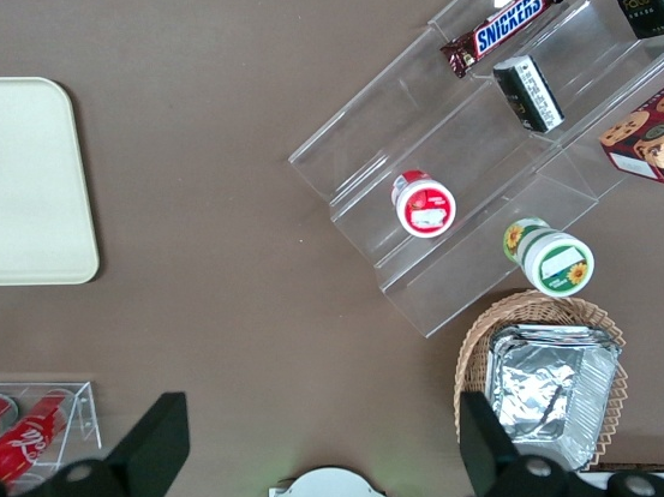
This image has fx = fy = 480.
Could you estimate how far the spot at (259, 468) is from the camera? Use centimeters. 74 centimeters
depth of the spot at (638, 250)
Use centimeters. 61 centimeters
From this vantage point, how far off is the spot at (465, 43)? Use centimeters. 47 centimeters
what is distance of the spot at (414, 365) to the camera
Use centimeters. 68 centimeters
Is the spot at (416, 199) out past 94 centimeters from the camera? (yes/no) No
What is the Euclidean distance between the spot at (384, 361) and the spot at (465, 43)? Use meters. 0.42 meters
